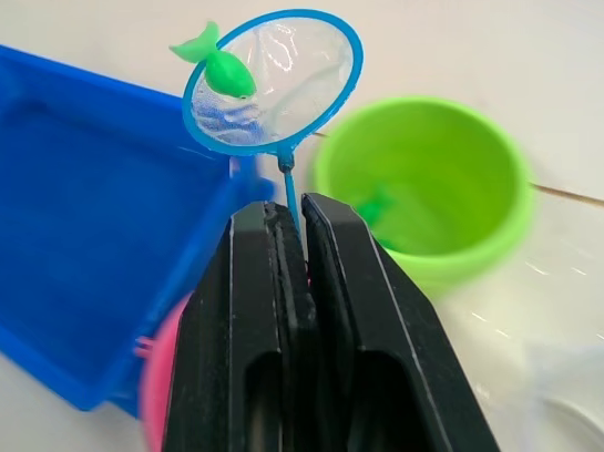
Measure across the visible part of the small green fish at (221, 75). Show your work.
True span ~ 3.1 cm
Edge pixels: (195, 38), (237, 97)
Span in the image = sqrt((237 - 195)**2 + (97 - 38)**2) = 72 px
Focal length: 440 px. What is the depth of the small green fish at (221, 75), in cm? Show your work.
Depth = focal length * true span / span in the image = 440 * 3.1 / 72 = 18.9 cm
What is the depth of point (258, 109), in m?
0.174
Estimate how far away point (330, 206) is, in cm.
8.2
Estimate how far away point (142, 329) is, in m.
0.223
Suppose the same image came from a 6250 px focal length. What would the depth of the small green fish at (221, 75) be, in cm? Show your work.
Depth = focal length * true span / span in the image = 6250 * 3.1 / 72 = 269.1 cm
